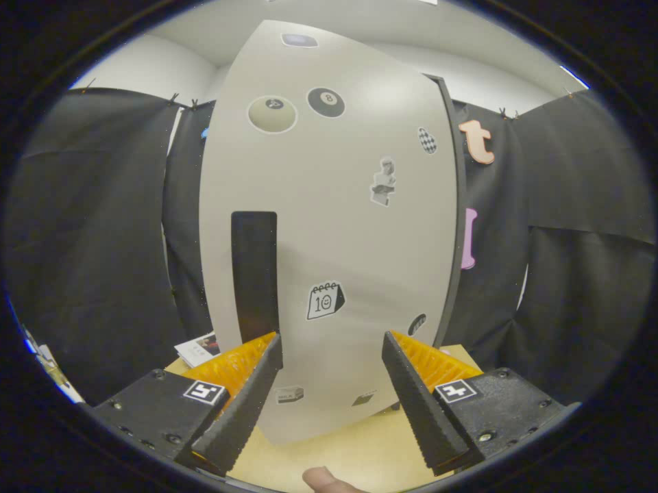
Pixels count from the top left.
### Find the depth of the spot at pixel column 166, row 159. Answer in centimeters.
Approximately 85.3 centimeters

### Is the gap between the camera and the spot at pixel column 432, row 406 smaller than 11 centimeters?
Yes

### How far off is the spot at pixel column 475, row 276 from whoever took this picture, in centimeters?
Approximately 86.9 centimeters

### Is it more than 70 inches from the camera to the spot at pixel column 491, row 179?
No

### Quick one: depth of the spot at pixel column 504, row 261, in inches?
Approximately 32.7 inches

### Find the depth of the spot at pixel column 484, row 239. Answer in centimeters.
Approximately 83.9 centimeters

